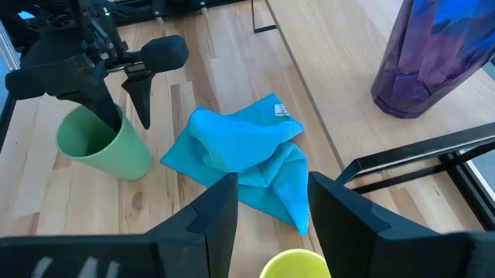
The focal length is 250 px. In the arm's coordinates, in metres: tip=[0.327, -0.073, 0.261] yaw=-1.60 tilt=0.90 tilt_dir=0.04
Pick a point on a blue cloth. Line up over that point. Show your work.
Blue cloth: pixel (236, 143)
Going straight down, the gripper lands at: (275, 255)
Error right in the picture ≈ -0.052 m
Error up in the picture ≈ 0.144 m
Picture right, in the arm's axes = (cos(yaw), sin(yaw)) = (cos(-1.60), sin(-1.60)) = (-0.029, -1.000)
Picture up, in the arm's axes = (-sin(yaw), cos(yaw)) = (1.000, -0.029)
Move = error right · picture right + error up · picture up = -0.052 · (-0.029, -1.000) + 0.144 · (1.000, -0.029) = (0.146, 0.048) m
New position = tip + move = (0.327, -0.073) + (0.146, 0.048) = (0.473, -0.025) m
Distance to move = √(0.146² + 0.048²) = 0.154 m
Lined up before moving (within 0.02 m)? 0.154 ≥ 0.02, so no
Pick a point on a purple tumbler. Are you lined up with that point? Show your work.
Purple tumbler: pixel (441, 47)
Going straight down, the gripper lands at: (275, 255)
Error right in the picture ≈ 0.130 m
Error up in the picture ≈ 0.118 m
Picture right, in the arm's axes = (cos(yaw), sin(yaw)) = (cos(-1.60), sin(-1.60)) = (-0.029, -1.000)
Picture up, in the arm's axes = (-sin(yaw), cos(yaw)) = (1.000, -0.029)
Move = error right · picture right + error up · picture up = 0.130 · (-0.029, -1.000) + 0.118 · (1.000, -0.029) = (0.114, -0.133) m
New position = tip + move = (0.327, -0.073) + (0.114, -0.133) = (0.441, -0.206) m
Distance to move = √(0.114² + (-0.133)²) = 0.175 m
Lined up (within 0.02 m)? 0.175 ≥ 0.02, so no
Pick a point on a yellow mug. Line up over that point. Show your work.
Yellow mug: pixel (298, 262)
Going straight down, the gripper lands at: (275, 255)
Error right in the picture ≈ 0.023 m
Error up in the picture ≈ -0.015 m
Picture right, in the arm's axes = (cos(yaw), sin(yaw)) = (cos(-1.60), sin(-1.60)) = (-0.029, -1.000)
Picture up, in the arm's axes = (-sin(yaw), cos(yaw)) = (1.000, -0.029)
Move = error right · picture right + error up · picture up = 0.023 · (-0.029, -1.000) + (-0.015) · (1.000, -0.029) = (-0.016, -0.023) m
New position = tip + move = (0.327, -0.073) + (-0.016, -0.023) = (0.311, -0.096) m
Distance to move = √((-0.016)² + (-0.023)²) = 0.028 m
Lined up before moving (within 0.02 m)? 0.028 ≥ 0.02, so no
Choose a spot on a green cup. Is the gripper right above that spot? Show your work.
Green cup: pixel (114, 153)
Going straight down, the gripper lands at: (275, 255)
Error right in the picture ≈ -0.200 m
Error up in the picture ≈ 0.105 m
Picture right, in the arm's axes = (cos(yaw), sin(yaw)) = (cos(-1.60), sin(-1.60)) = (-0.029, -1.000)
Picture up, in the arm's axes = (-sin(yaw), cos(yaw)) = (1.000, -0.029)
Move = error right · picture right + error up · picture up = -0.200 · (-0.029, -1.000) + 0.105 · (1.000, -0.029) = (0.111, 0.197) m
New position = tip + move = (0.327, -0.073) + (0.111, 0.197) = (0.438, 0.124) m
Distance to move = √(0.111² + 0.197²) = 0.226 m
Lined up (within 0.02 m)? 0.226 ≥ 0.02, so no
